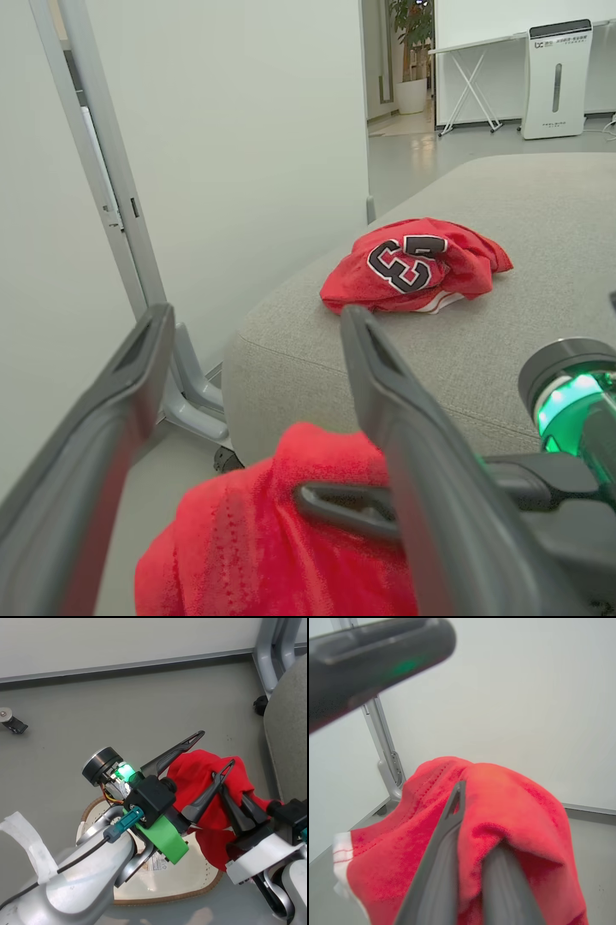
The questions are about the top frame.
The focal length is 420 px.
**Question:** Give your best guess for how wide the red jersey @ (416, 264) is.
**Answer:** Around 10.7 cm

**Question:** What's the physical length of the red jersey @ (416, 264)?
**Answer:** Around 20.9 cm

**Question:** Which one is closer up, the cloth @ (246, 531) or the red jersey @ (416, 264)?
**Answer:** The cloth

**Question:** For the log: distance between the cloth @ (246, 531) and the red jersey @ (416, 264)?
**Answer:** Around 39.3 cm

